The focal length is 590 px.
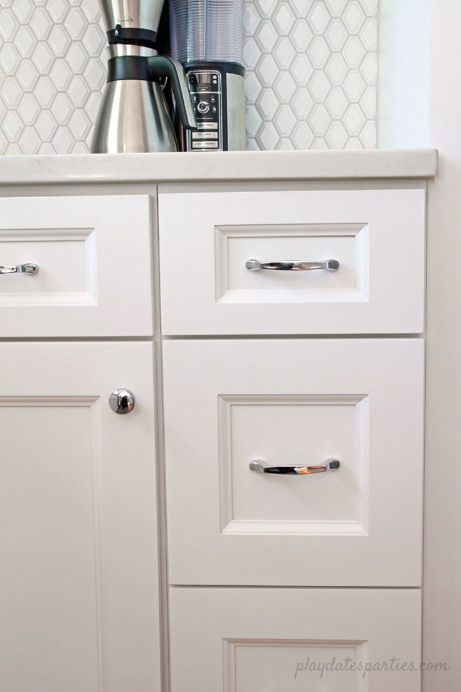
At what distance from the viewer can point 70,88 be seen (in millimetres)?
1126

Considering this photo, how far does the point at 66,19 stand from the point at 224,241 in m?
0.70

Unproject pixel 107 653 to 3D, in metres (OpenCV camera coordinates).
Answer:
(-0.16, 0.40, 0.76)

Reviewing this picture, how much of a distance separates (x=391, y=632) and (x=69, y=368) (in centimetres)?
53

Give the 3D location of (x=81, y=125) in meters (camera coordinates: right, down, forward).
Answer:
(-0.29, -0.42, 1.13)

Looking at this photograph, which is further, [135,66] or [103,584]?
[135,66]

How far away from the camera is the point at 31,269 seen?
0.74 metres

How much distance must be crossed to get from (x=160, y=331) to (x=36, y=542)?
1.04 ft

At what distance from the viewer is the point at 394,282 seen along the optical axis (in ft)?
2.36

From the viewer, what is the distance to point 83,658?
761mm

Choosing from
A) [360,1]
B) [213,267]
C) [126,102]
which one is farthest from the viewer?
[360,1]

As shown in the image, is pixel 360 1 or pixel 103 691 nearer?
pixel 103 691

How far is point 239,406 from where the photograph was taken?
0.74 meters

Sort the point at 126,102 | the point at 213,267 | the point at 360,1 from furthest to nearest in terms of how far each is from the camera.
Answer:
1. the point at 360,1
2. the point at 126,102
3. the point at 213,267

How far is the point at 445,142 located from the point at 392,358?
279 millimetres

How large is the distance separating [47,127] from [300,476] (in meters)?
0.83

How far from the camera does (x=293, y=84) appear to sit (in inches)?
43.6

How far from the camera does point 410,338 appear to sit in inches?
28.7

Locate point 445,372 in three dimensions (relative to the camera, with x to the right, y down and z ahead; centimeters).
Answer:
(27, 3, 74)

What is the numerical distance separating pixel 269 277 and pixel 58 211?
275mm

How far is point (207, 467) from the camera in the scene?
2.43 ft

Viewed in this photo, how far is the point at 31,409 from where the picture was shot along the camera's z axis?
0.75 metres
